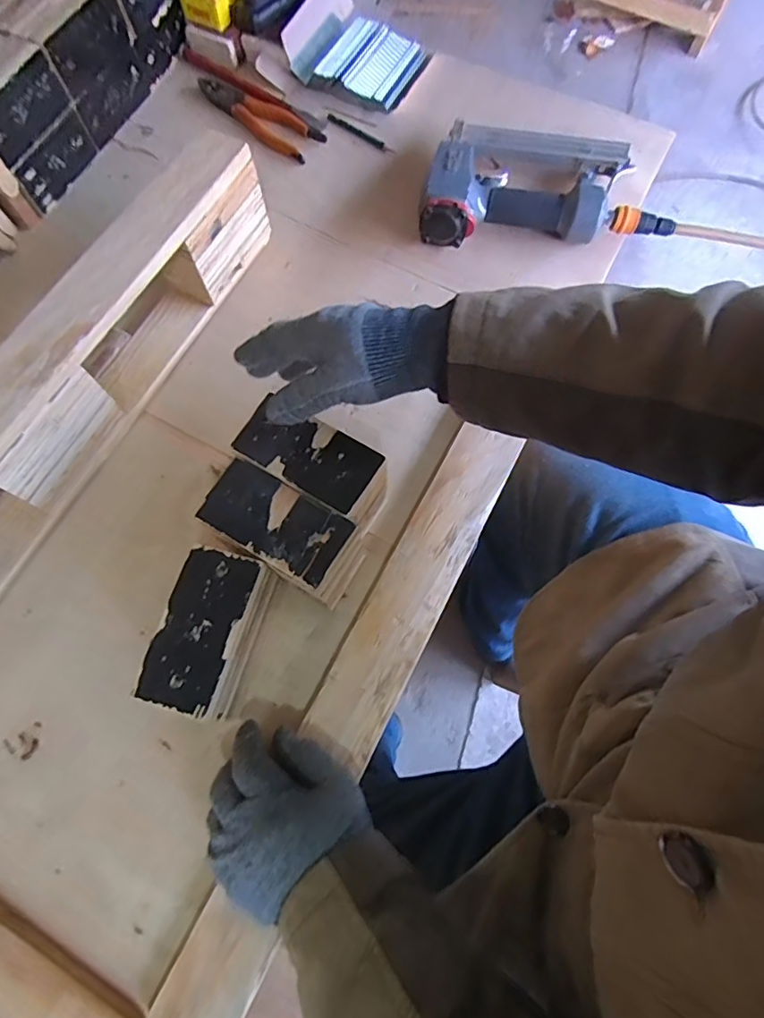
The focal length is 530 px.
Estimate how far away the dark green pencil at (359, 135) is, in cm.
65.7
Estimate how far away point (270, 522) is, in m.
0.412
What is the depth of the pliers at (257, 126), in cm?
66.5
